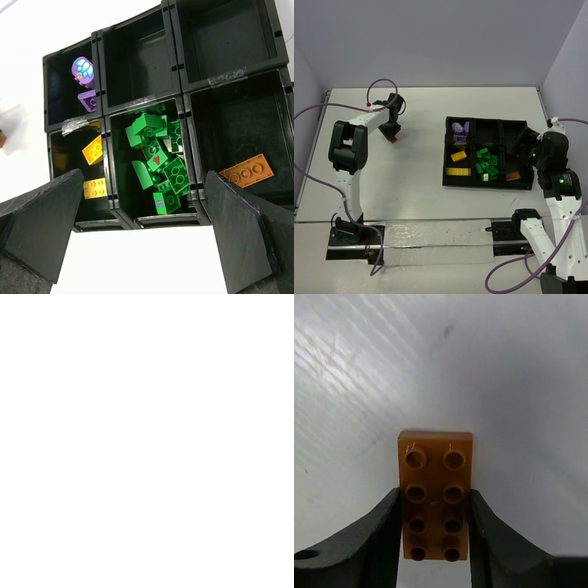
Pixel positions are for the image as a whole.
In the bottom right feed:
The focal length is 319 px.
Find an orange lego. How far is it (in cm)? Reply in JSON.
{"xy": [435, 492], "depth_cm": 14.0}
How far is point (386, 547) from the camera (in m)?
0.111
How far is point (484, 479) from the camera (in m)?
0.149
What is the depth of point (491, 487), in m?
0.150
